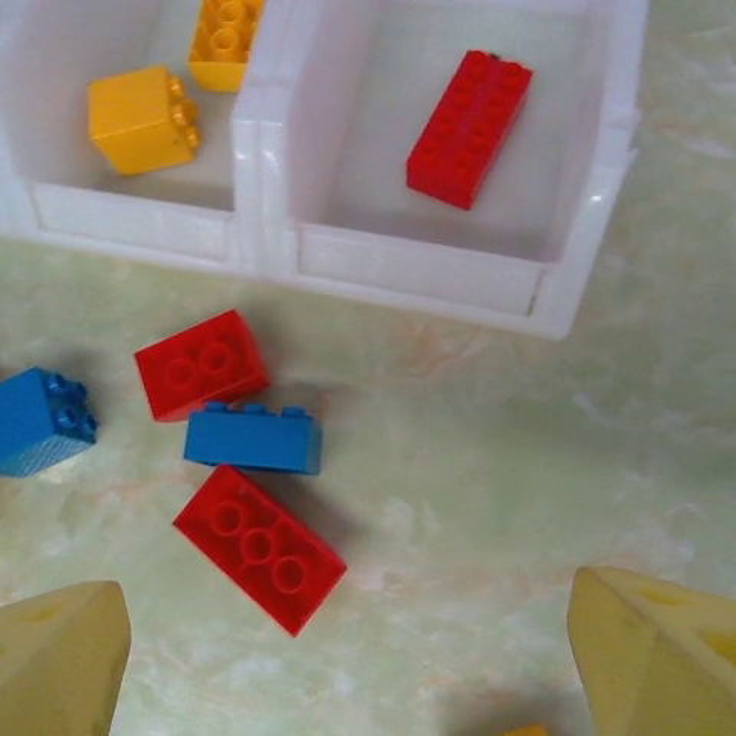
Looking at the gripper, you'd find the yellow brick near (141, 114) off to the left in this shot.
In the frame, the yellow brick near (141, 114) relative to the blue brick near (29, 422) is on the right.
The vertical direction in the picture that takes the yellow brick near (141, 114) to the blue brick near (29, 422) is down.
